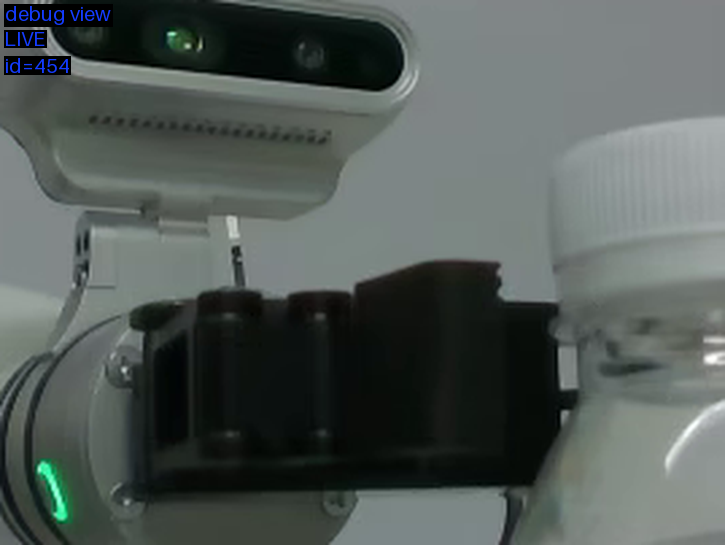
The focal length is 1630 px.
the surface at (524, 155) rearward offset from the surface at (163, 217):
391 mm.
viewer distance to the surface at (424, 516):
756 mm.
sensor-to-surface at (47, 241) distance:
706 mm.
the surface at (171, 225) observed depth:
337 mm.
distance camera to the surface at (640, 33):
725 mm.
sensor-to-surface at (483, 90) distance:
722 mm.
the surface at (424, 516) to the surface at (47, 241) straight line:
215 mm.
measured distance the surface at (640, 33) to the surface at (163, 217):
432 mm.
